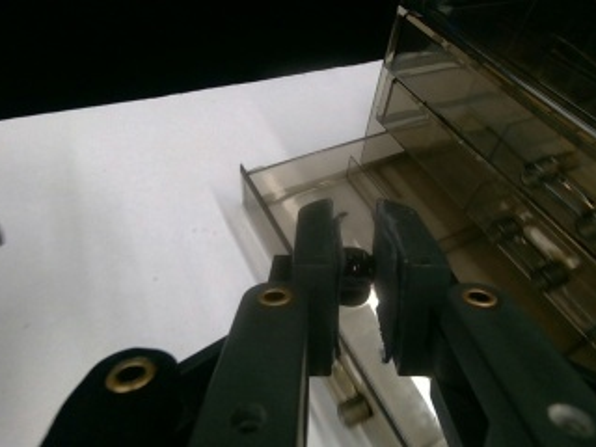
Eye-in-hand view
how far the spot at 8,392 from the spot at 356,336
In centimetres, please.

Roughly 14.3 centimetres in a straight line.

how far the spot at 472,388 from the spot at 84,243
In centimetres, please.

Roughly 20.1 centimetres in a straight line.

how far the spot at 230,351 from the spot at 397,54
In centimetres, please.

Roughly 18.2 centimetres in a straight line.

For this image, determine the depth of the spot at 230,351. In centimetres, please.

The spot at 230,351 sits about 6.2 centimetres away.

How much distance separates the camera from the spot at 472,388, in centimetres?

Maybe 5.9 centimetres.

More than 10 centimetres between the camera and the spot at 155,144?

Yes

